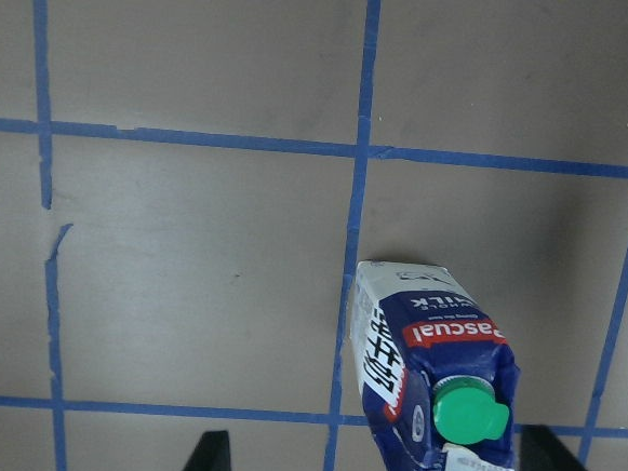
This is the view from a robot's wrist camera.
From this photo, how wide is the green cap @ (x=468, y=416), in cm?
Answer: 3.6 cm
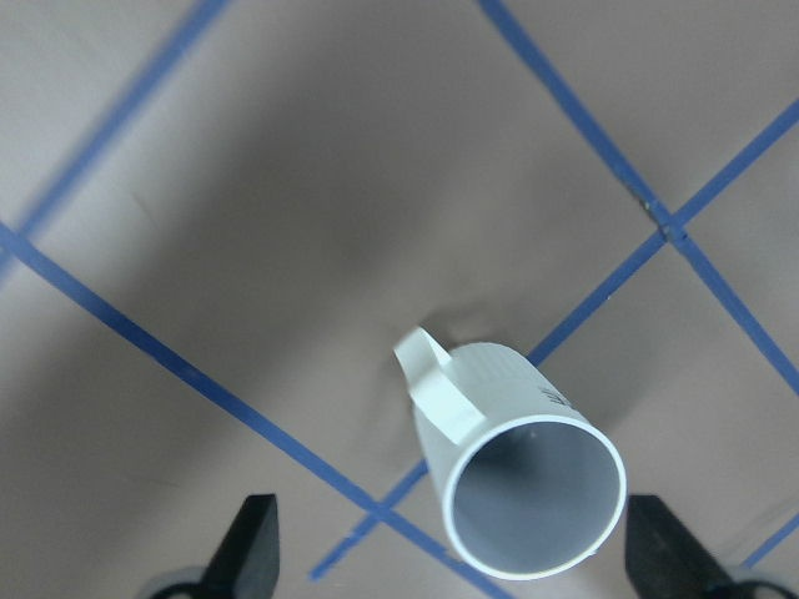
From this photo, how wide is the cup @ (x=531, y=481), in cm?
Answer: 7.9 cm
